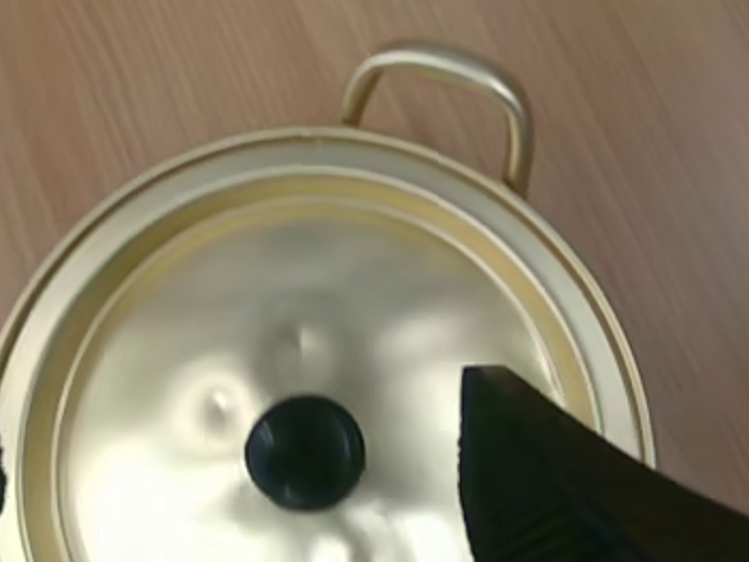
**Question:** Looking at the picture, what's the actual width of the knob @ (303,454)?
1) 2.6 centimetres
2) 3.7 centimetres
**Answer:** 1) 2.6 centimetres

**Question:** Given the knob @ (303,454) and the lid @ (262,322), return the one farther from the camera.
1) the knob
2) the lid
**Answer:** 2) the lid

